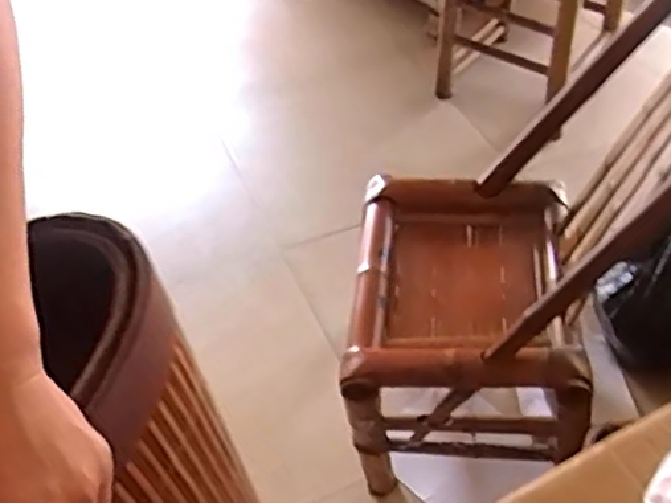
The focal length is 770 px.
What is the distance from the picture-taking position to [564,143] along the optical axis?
2010 millimetres

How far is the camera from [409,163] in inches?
86.21

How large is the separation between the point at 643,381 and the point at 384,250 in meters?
0.547

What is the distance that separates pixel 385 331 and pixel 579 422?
296mm

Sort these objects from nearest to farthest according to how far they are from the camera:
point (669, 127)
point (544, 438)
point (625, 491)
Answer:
point (625, 491) → point (669, 127) → point (544, 438)

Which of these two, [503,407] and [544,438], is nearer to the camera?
[544,438]

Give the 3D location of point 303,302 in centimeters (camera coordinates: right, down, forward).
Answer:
(-5.7, 10.5, 159.2)

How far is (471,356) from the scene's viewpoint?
0.978 meters

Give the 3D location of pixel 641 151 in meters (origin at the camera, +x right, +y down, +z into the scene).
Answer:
(0.376, -0.125, 0.904)

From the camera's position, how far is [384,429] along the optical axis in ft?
3.686

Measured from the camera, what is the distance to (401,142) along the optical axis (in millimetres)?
2229

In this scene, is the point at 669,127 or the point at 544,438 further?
the point at 544,438

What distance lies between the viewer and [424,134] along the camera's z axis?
7.142ft

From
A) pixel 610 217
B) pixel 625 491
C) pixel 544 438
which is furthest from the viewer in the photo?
pixel 544 438

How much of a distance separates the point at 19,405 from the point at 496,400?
3.547 feet

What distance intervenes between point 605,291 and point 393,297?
44.2 centimetres

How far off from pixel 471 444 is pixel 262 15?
2.069m

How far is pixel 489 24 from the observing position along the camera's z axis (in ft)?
6.442

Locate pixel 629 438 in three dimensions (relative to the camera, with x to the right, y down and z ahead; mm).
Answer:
(171, 109, 421)

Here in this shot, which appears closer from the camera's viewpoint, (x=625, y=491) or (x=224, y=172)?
(x=625, y=491)

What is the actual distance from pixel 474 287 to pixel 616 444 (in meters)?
0.710

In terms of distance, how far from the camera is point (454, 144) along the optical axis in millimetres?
2052

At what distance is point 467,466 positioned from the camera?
4.264 feet
